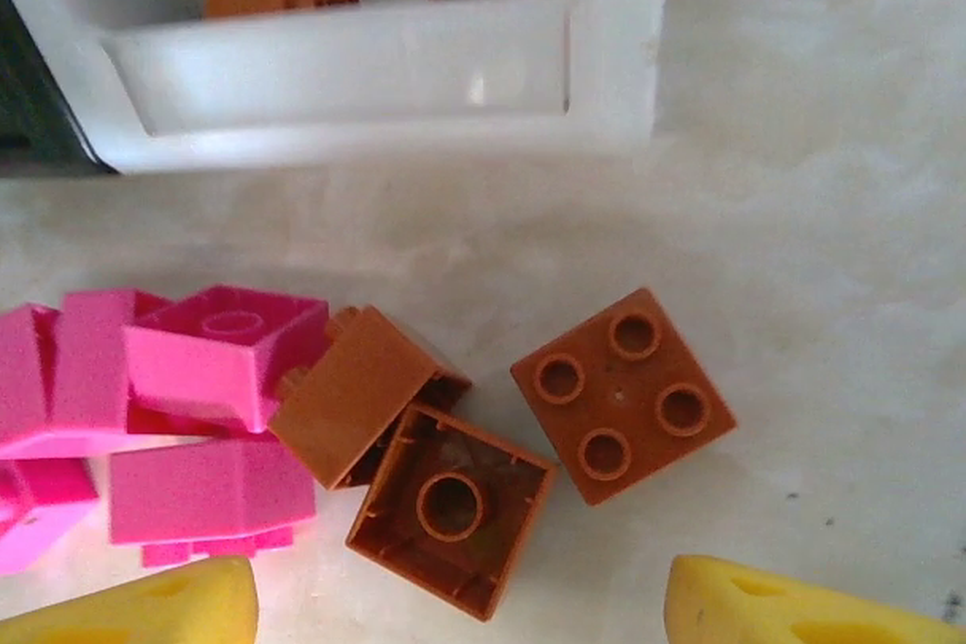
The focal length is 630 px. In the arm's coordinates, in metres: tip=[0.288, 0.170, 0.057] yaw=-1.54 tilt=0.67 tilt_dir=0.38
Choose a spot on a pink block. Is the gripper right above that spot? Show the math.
Pink block: pixel (212, 353)
Where the gripper would land: (498, 560)
Error right in the picture: about -0.054 m
Error up in the picture: about 0.041 m
Picture right, in the arm's axes = (cos(yaw), sin(yaw)) = (cos(-1.54), sin(-1.54)) = (0.031, -1.000)
Picture up, in the arm's axes = (-sin(yaw), cos(yaw)) = (1.000, 0.031)
Move = error right * picture right + error up * picture up = -0.054 * (0.031, -1.000) + 0.041 * (1.000, 0.031) = (0.039, 0.055) m
Target = tip + move = (0.288, 0.170) + (0.039, 0.055) = (0.327, 0.225) m
Length of the move = sqrt(0.039^2 + 0.055^2) = 0.067 m
Lined up (within 0.02 m)? 0.067 >= 0.02, so no
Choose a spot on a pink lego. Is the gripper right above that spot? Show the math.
Pink lego: pixel (15, 508)
Where the gripper would land: (498, 560)
Error right in the picture: about -0.117 m
Error up in the picture: about 0.009 m
Picture right, in the arm's axes = (cos(yaw), sin(yaw)) = (cos(-1.54), sin(-1.54)) = (0.031, -1.000)
Picture up, in the arm's axes = (-sin(yaw), cos(yaw)) = (1.000, 0.031)
Move = error right * picture right + error up * picture up = -0.117 * (0.031, -1.000) + 0.009 * (1.000, 0.031) = (0.005, 0.117) m
Target = tip + move = (0.288, 0.170) + (0.005, 0.117) = (0.293, 0.287) m
Length of the move = sqrt(0.005^2 + 0.117^2) = 0.117 m
Lined up (within 0.02 m)? 0.117 >= 0.02, so no
